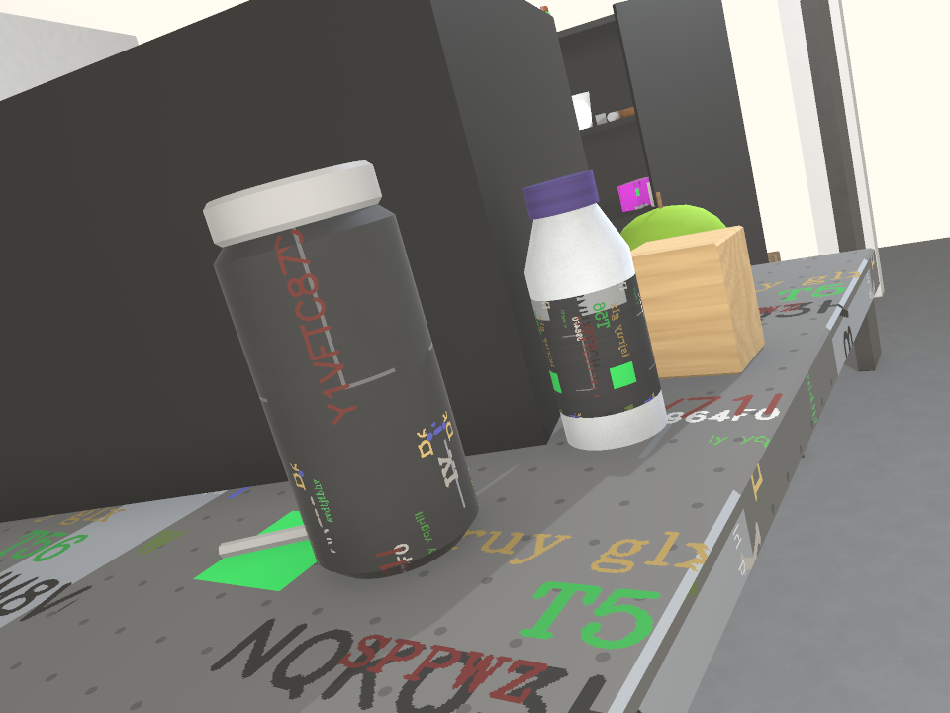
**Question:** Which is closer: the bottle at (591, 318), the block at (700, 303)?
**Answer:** The bottle is closer.

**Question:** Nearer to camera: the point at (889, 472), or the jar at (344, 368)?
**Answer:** I'd say the jar at (344, 368).

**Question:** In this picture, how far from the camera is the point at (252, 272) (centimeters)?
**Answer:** 24.1 cm, roughly.

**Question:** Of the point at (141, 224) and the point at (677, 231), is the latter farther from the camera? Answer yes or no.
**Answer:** yes

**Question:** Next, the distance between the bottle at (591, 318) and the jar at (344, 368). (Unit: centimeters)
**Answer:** approx 11.2 cm

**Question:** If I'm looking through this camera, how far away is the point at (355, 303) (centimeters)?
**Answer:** Estimated at 24.5 cm.

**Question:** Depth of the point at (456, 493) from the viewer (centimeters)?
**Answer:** Roughly 27.3 cm from the viewpoint.

